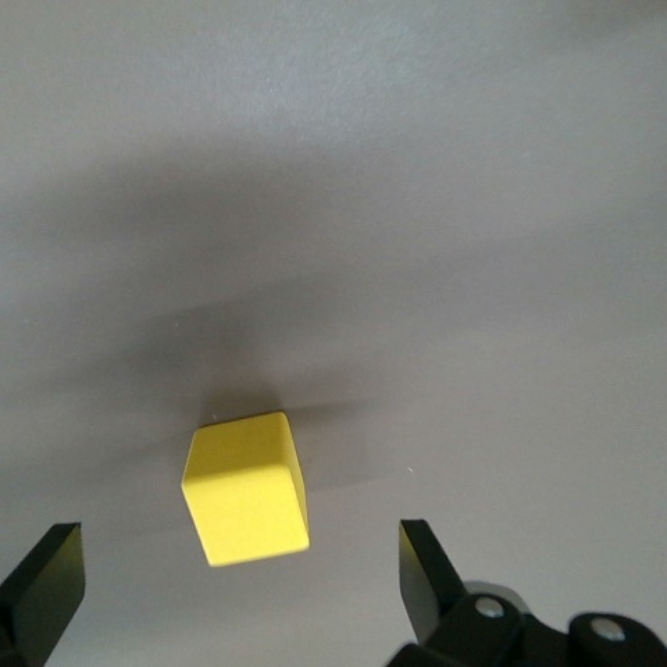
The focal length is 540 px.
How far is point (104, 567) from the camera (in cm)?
31.7
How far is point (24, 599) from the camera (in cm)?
11.5
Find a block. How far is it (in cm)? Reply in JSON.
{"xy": [246, 491], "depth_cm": 24.4}
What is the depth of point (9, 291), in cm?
25.8
